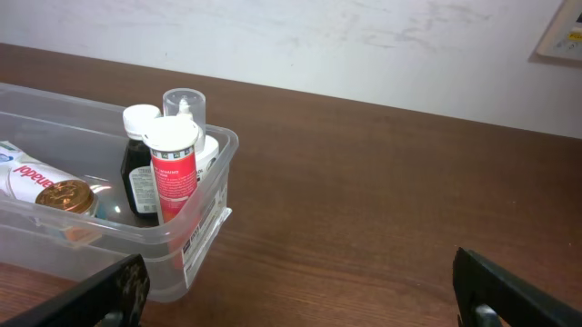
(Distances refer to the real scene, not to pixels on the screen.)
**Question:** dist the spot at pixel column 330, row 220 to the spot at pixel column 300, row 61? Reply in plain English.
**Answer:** distance from the spot at pixel column 330, row 220 to the spot at pixel column 300, row 61 is roughly 36.3 cm

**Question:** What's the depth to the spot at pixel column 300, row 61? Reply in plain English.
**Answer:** Looking through the camera, the spot at pixel column 300, row 61 is about 58.0 cm away.

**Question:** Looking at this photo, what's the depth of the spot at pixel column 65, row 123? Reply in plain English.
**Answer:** From the lens, the spot at pixel column 65, row 123 is about 30.4 cm away.

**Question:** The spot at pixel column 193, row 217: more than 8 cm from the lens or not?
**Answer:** Yes.

